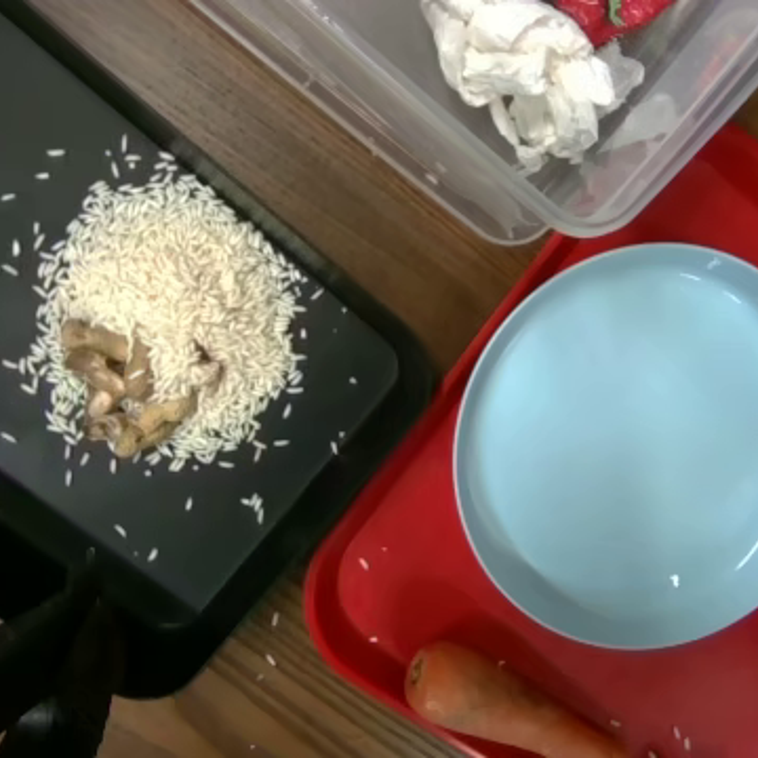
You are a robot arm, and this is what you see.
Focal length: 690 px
For horizontal centring in the image, the light blue plate at (651, 439) has to move to the left.
Considering only the image's vertical axis, the way the carrot lies from the light blue plate at (651, 439) is down.
Compared with the carrot, the light blue plate at (651, 439) sits to the right in the photo.
